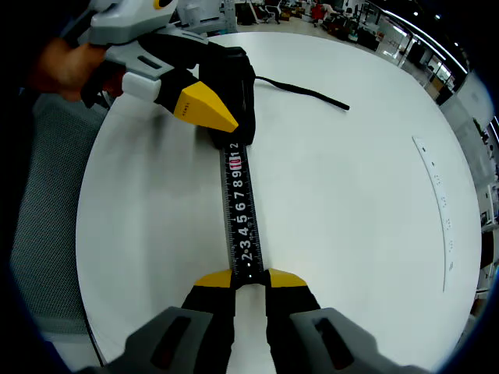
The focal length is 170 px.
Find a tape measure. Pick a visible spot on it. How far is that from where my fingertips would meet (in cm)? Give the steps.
Where the fingertips would meet: at (257, 268), depth ≈ 12.5 cm
Tape measure: at (242, 226), depth ≈ 12.2 cm
Ahead = object depth - fingertip depth = 12.2 - 12.5 = -0.3 cm
Right of the fingertips ≈ -1.2 cm
Down from the fingertips ≈ -3.7 cm
Total distance = √(ahead² + right² + down²) = √((-0.3)² + (-1.2)² + (-3.7)²) = 3.9 cm
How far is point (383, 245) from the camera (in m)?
0.126
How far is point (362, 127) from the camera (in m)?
0.176
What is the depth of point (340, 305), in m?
0.109
